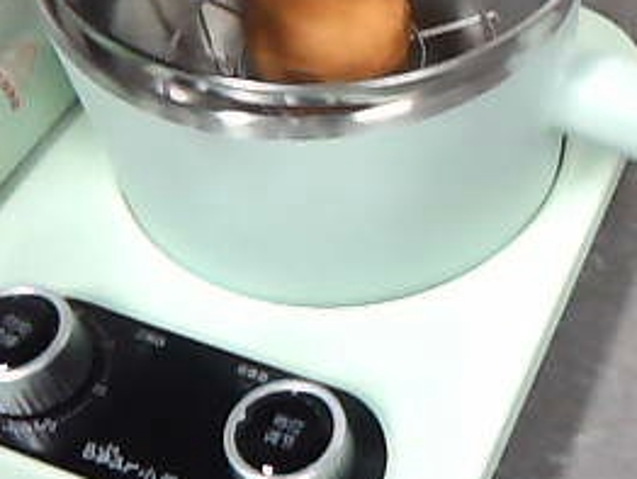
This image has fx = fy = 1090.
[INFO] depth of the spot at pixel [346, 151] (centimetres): 29
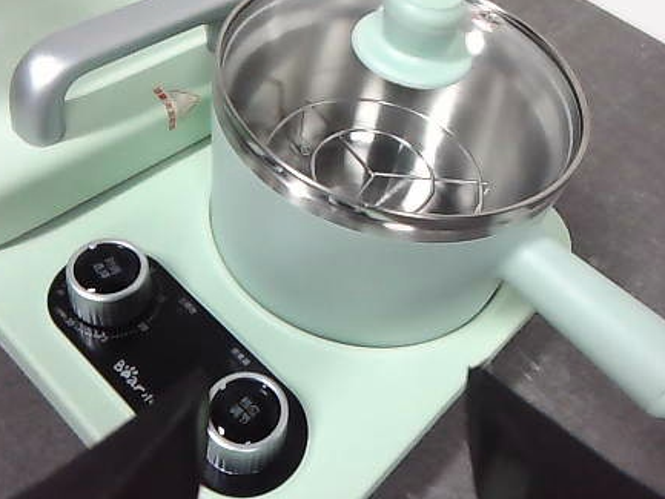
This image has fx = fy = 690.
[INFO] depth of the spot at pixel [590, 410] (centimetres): 38
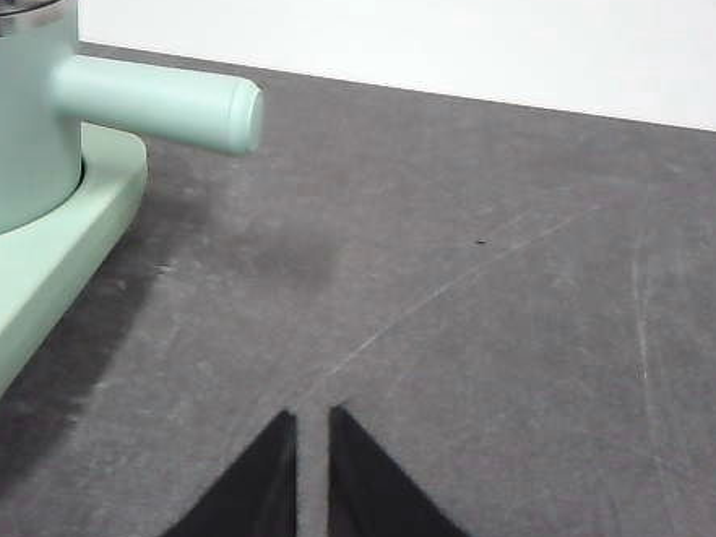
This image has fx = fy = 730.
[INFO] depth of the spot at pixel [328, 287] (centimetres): 40
